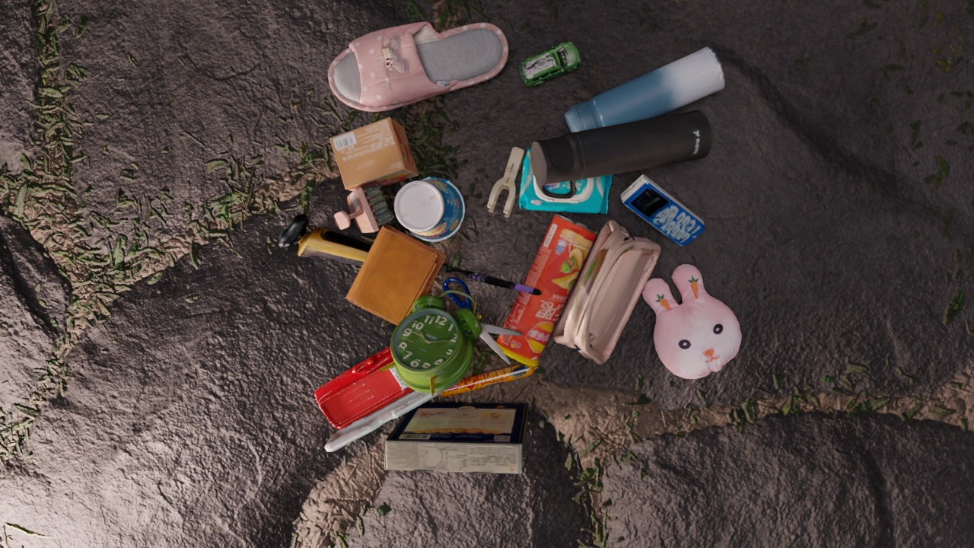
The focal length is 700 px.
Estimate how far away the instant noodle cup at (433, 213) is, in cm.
100.9
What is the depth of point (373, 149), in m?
0.982
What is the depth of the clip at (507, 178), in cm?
101.4
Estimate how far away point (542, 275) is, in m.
0.978
